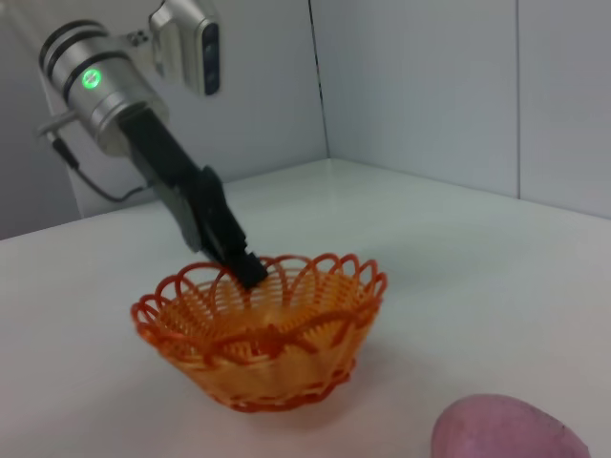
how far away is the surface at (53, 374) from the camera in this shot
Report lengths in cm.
40.3 cm
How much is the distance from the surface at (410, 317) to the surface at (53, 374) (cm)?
25.0 cm
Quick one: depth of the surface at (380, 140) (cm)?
80.6 cm
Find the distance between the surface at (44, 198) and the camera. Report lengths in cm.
87.7 cm
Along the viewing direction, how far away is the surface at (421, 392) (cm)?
32.6 cm
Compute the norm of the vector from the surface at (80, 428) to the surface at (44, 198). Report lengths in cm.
62.3 cm
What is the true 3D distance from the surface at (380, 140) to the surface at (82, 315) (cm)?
47.1 cm
